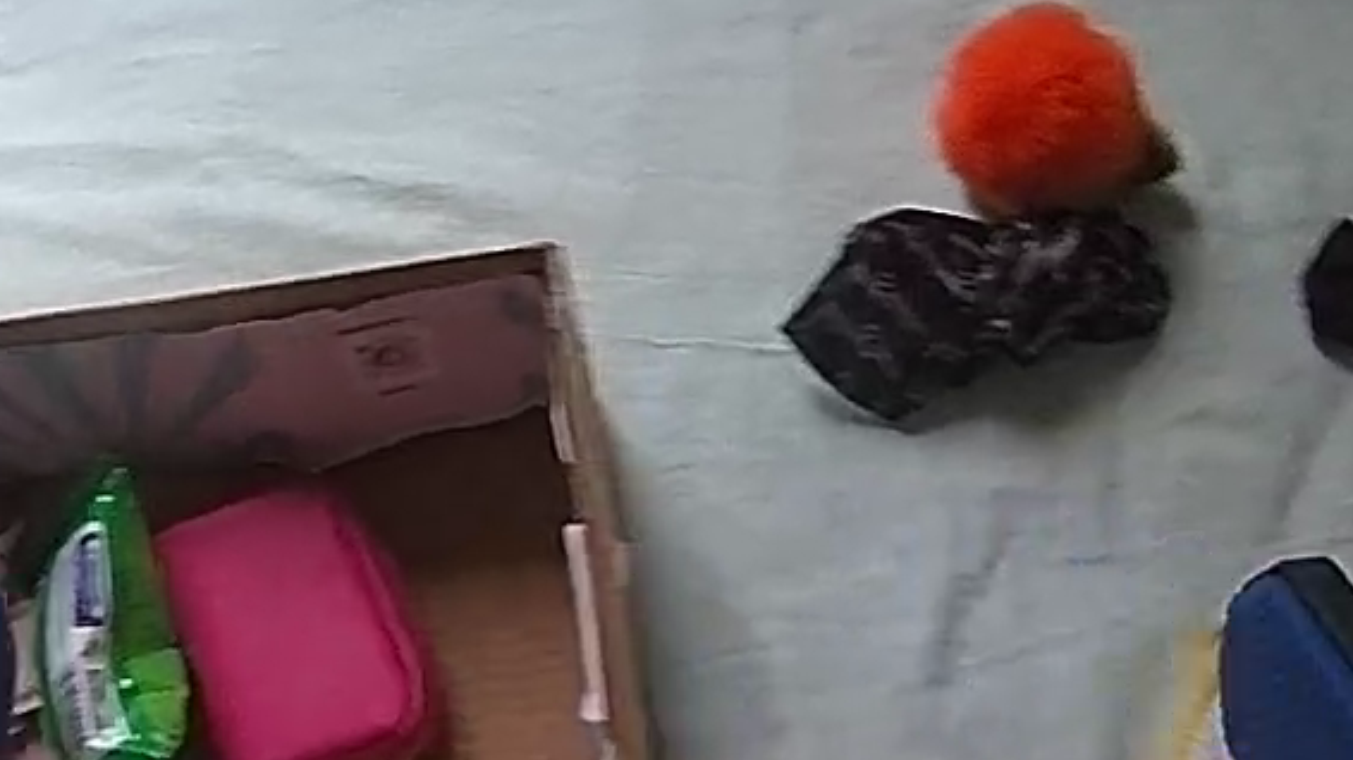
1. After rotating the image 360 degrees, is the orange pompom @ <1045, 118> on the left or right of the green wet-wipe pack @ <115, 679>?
right
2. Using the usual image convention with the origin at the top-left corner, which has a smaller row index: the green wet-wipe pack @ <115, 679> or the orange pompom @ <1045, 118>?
the orange pompom
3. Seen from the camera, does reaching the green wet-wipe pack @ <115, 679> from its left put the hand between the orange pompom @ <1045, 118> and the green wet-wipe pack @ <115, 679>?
no
